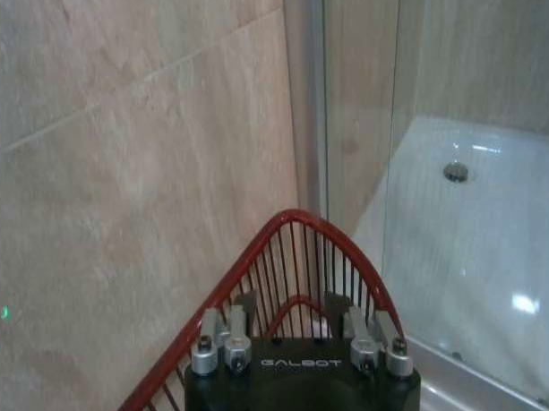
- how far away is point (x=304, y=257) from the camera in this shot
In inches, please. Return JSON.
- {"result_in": 16}
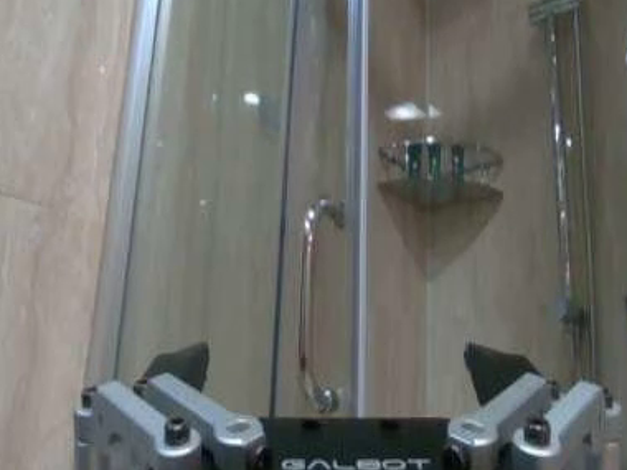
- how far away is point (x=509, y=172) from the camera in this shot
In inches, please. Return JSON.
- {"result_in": 49}
